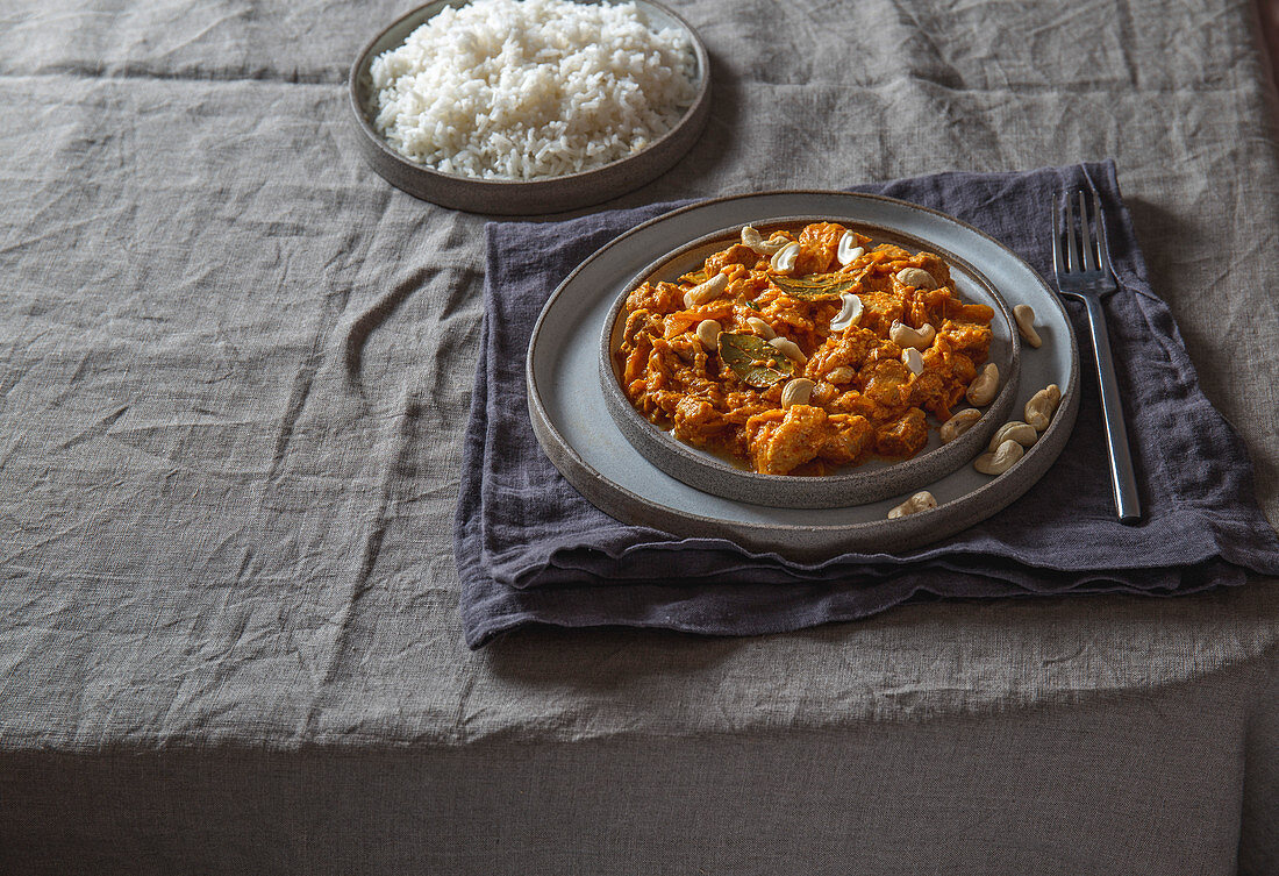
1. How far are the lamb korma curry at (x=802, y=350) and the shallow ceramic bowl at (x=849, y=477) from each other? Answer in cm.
About 7.6 cm
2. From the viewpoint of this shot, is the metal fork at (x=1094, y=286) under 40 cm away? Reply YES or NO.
NO
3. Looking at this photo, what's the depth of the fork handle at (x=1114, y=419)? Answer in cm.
About 68.6 cm
